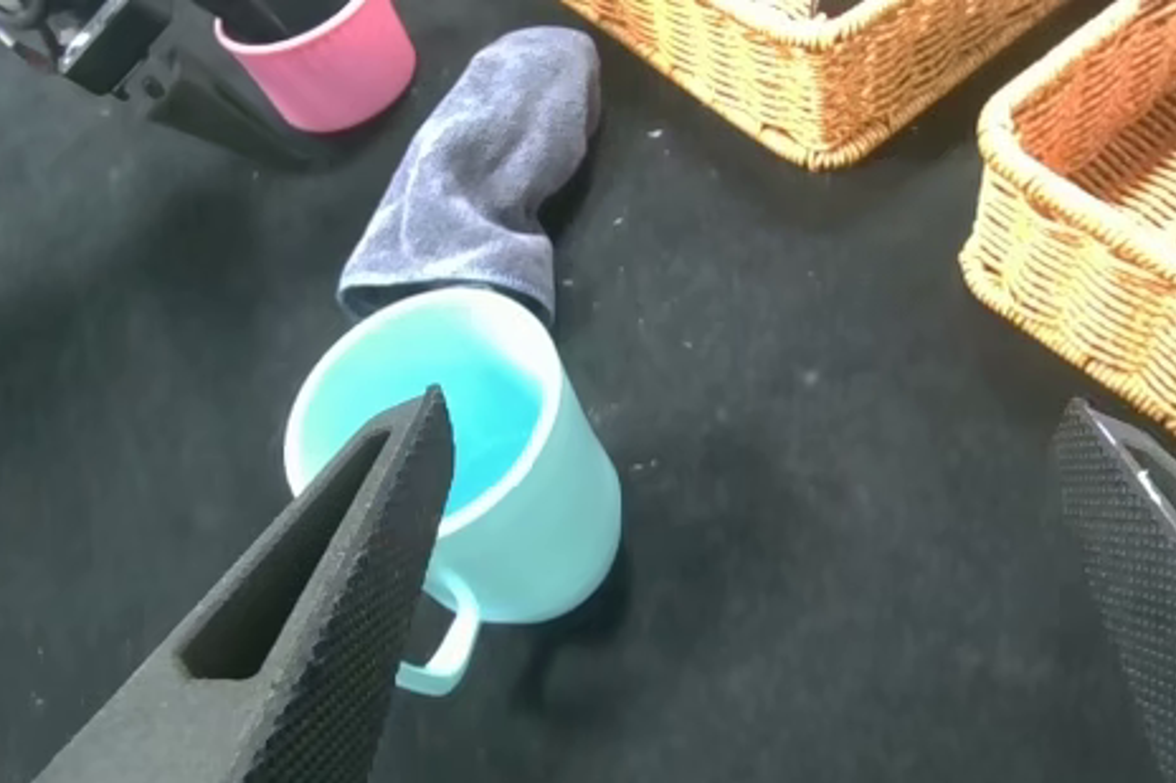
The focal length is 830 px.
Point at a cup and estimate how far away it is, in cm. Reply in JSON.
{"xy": [330, 74], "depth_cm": 41.4}
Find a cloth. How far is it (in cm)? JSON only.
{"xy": [495, 155], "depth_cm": 34.6}
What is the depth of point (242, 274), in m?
0.40
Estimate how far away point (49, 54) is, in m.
0.33
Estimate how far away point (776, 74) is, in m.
0.33
